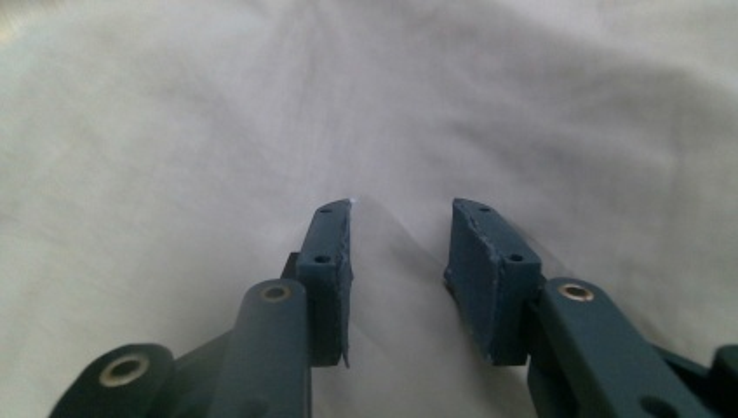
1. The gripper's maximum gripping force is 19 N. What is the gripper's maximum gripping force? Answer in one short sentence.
The gripper's maximum gripping force is 19 N.
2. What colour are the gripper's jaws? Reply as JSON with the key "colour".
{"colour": "dark blue-grey"}
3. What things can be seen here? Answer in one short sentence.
A gripper with two jaws and a cloth are in view.
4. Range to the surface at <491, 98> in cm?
15.6
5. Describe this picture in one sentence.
The two dark jaws of an open gripper point out over a pale, slightly wrinkled cloth, with nothing between them.
